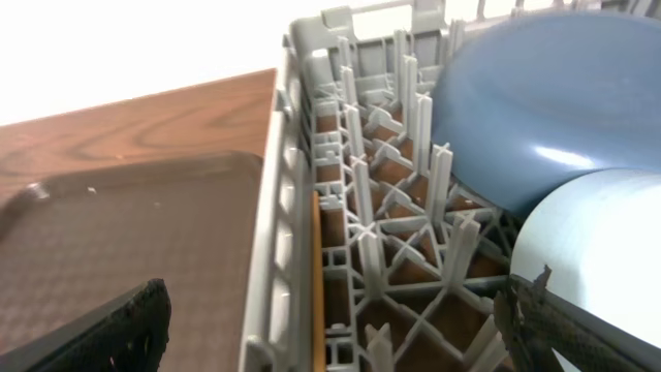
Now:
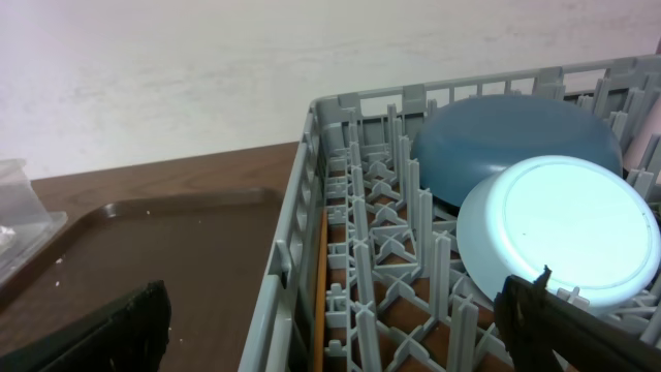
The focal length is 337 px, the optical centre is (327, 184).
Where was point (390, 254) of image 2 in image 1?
[405, 262]
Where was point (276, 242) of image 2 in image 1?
[245, 340]
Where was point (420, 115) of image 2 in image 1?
[436, 33]
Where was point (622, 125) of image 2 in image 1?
out of view
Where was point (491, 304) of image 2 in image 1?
hidden
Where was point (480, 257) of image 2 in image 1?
hidden
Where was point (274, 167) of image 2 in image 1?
[244, 111]
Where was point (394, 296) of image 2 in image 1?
[413, 337]
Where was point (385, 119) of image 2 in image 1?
[388, 42]
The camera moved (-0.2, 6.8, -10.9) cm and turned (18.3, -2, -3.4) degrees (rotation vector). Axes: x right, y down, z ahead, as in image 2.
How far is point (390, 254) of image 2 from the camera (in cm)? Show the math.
Match in image 1: (405, 262)
Lens distortion: small
Without the rotation = (405, 262) rotated by (-18.3, 2, 3.4) degrees = (421, 397)
Disparity in y = 397 − 254 = 143 px
Pixels from centre = 397 − 184 = 213 px
Depth = (focal length × move down − pixels from centre × move ahead) / disparity = (337 × 6.8 − 213 × (-10.9)) / 143 = (2291.6 − (-2321.7)) / 143 = 4613.3 / 143 = 32.3 cm
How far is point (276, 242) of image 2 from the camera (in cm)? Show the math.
Match in image 1: (245, 340)
Lens distortion: small
Without the rotation = (245, 340) rotated by (-18.3, 2, 3.4) degrees = (225, 490)
Disparity in y = 490 − 242 = 248 px
Pixels from centre = 490 − 184 = 306 px
Depth = (focal length × move down − pixels from centre × move ahead) / disparity = (337 × 6.8 − 306 × (-10.9)) / 248 = (2291.6 − (-3335.4)) / 248 = 5627 / 248 = 22.7 cm
